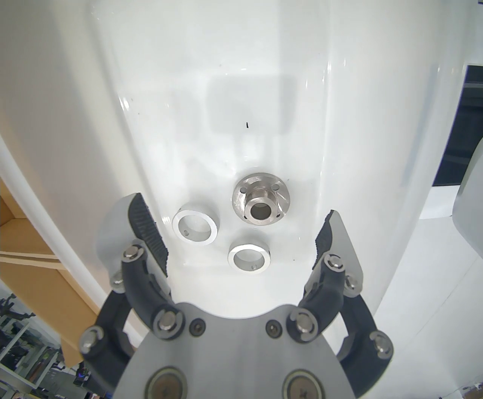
Prompt: A person stands in front of the camera, facing it. Which of their hands, left or right, is farther from the tray at (151, 113)?
Response: left

Prompt: Splitting the image down the middle and listing items per half, on which half's list, right or left, does the tray at (151, 113) appear?
Response: left

